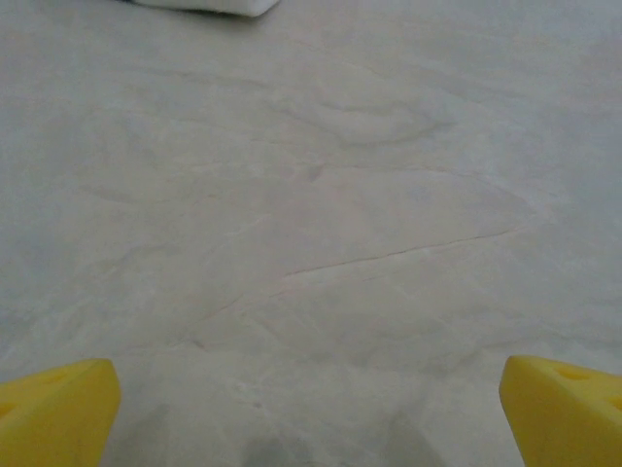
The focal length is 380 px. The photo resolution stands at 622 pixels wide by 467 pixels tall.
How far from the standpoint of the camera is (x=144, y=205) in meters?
0.153

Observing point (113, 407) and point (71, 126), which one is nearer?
point (113, 407)

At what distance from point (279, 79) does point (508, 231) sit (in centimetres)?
13.7

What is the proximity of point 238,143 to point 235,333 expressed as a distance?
89 mm

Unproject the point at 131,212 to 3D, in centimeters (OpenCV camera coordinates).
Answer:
(-6.9, -0.9, 15.1)

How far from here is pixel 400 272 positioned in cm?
14.8

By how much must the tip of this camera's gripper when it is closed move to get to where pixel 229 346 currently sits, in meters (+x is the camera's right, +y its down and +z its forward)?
(-0.026, 0.002, 0.034)

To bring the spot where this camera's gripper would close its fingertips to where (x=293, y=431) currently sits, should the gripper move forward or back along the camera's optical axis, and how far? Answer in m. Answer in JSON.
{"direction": "forward", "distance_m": 0.022}

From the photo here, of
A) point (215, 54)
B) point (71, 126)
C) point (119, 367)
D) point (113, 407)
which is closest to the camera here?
point (113, 407)

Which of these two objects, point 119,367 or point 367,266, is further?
point 367,266

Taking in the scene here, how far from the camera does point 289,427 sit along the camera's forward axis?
0.115m

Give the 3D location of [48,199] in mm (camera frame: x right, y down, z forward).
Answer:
(-102, -14, 150)

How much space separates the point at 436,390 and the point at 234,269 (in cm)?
8.2

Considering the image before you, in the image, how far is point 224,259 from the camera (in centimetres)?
14.4

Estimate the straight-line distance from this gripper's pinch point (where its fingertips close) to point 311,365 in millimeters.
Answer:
34

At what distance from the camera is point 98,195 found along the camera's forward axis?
15.4 centimetres

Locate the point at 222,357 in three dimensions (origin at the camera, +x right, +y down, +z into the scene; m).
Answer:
(-0.027, 0.040, 0.125)

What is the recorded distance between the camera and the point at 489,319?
141 mm

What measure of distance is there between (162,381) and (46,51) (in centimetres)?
18.9

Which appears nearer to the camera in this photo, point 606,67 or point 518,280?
point 518,280

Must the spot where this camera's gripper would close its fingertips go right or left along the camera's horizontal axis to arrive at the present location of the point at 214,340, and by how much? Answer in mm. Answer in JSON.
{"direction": "left", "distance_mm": 31}

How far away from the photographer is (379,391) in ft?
0.406

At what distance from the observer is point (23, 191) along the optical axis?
0.497 ft

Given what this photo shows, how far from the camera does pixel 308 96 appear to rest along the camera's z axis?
0.199 m

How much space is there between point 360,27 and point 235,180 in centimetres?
14.7

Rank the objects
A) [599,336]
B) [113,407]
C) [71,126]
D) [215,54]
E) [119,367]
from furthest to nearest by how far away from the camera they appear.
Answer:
[215,54], [71,126], [599,336], [119,367], [113,407]
